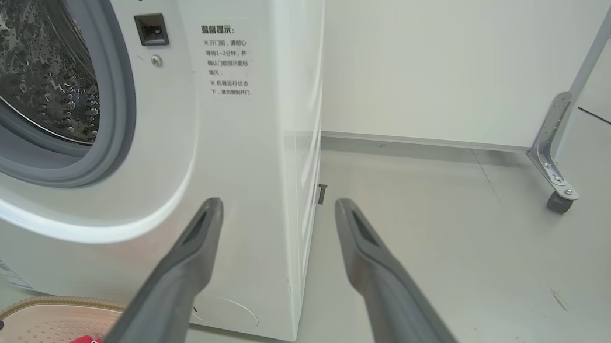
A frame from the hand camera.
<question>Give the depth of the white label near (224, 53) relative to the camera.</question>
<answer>about 19.0 cm</answer>
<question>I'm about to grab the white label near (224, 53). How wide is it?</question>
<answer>about 3.9 cm</answer>
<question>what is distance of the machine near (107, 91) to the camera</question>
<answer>about 24.3 cm</answer>
